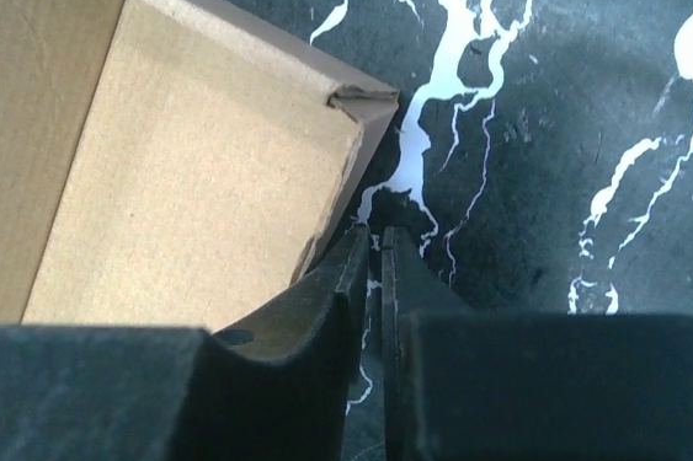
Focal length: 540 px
Prompt: I want to know the distance between the gripper fingertips and the paper box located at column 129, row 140.
1) 3.3 in
2) 0.7 in
3) 1.5 in
Response: 1

